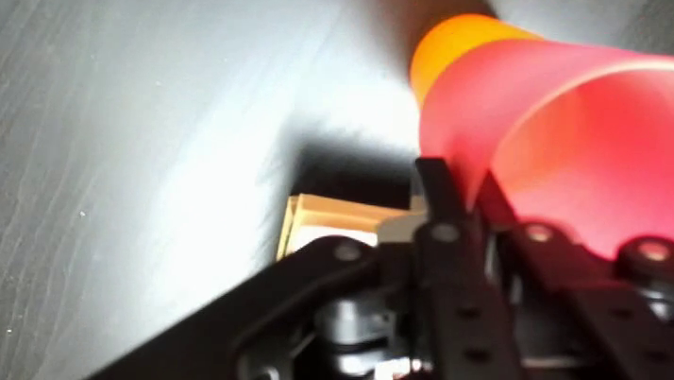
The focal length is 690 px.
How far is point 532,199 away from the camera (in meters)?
0.229

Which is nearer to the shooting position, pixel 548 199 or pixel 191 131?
pixel 548 199

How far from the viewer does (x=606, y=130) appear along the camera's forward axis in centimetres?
21.1

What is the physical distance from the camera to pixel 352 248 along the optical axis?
0.400 feet

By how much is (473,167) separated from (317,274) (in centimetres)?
5.3

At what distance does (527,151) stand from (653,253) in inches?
4.62

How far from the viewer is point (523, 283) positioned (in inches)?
4.74

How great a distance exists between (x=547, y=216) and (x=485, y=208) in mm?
87

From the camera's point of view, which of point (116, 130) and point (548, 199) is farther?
point (116, 130)

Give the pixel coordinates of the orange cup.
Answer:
(460,45)

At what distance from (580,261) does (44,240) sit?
326mm

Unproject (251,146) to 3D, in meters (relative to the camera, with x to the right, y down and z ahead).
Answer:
(-0.045, -0.023, 0.365)

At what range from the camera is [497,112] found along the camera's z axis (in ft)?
0.504

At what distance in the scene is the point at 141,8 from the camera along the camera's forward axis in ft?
1.060

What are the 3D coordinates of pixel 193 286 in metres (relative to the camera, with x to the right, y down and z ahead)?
(-0.083, 0.055, 0.404)

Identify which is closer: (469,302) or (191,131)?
(469,302)

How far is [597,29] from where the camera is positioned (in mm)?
357

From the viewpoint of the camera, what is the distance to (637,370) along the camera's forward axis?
88mm

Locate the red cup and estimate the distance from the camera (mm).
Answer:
(658, 161), 191 mm
